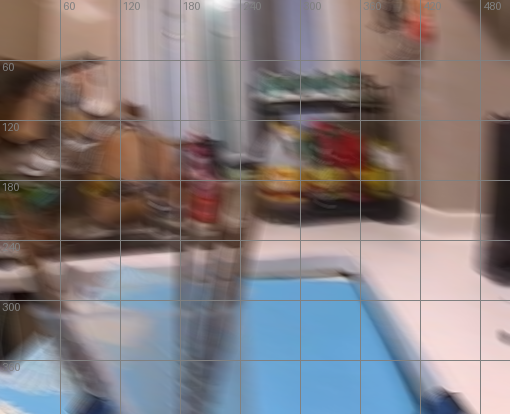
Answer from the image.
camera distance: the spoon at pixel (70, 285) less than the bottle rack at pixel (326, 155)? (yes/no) yes
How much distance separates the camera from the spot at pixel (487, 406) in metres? approximately 0.225 m
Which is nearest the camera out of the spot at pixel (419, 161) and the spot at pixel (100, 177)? the spot at pixel (419, 161)
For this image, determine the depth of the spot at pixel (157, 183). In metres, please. approximately 1.171 m
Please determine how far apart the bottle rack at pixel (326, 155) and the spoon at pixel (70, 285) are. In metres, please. approximately 0.933 m
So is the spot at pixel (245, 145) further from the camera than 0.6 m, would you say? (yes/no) yes
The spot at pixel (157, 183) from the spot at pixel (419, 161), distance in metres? approximately 0.750 m
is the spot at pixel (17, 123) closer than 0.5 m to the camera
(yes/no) no
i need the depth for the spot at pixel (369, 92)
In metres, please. approximately 1.154 m
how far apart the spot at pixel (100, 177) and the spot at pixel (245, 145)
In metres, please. approximately 0.509 m
